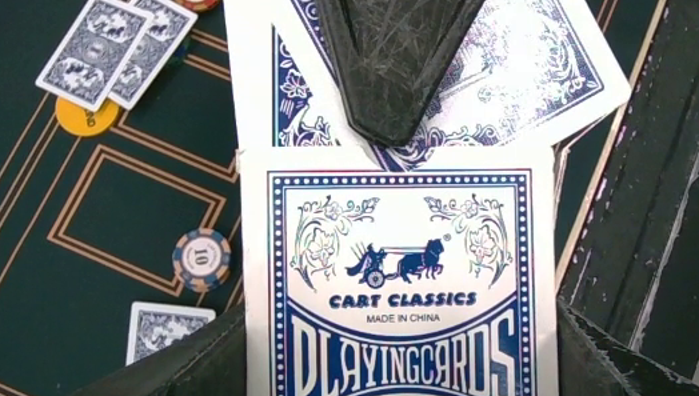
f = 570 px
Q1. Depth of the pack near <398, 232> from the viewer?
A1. 12 centimeters

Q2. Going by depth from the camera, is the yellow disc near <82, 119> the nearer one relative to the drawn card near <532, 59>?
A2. no

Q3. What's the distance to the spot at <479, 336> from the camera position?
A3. 11 centimeters

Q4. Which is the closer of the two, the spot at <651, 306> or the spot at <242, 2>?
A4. the spot at <242, 2>

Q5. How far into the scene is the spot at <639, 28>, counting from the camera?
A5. 43 centimeters

